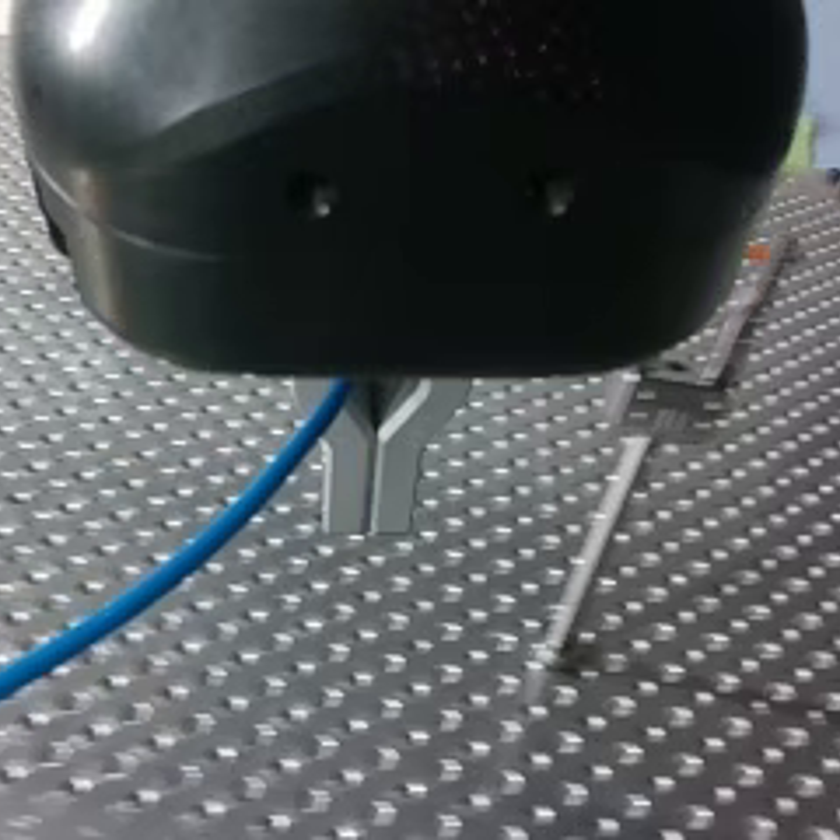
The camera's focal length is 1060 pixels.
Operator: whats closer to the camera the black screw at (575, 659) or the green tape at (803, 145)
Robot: the black screw
